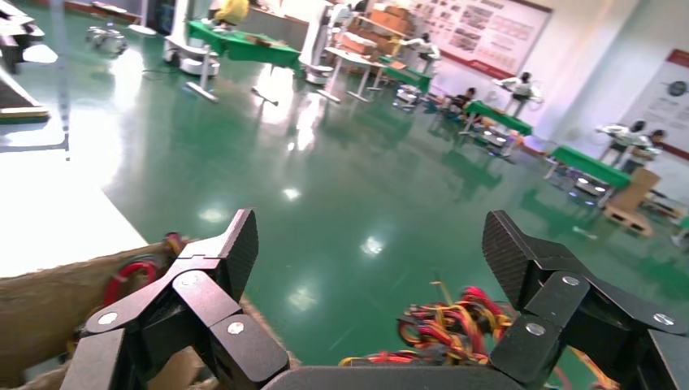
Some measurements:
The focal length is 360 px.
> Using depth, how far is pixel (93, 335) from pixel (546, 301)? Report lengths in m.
It comes to 0.108 metres.
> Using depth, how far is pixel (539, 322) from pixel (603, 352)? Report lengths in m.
It comes to 0.029 metres.
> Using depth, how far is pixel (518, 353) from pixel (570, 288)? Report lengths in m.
It comes to 0.033 metres.
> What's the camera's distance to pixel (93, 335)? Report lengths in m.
I'd say 0.080 metres.
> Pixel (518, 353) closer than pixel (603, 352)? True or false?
true
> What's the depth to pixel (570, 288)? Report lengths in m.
Roughly 0.093 metres from the viewpoint.
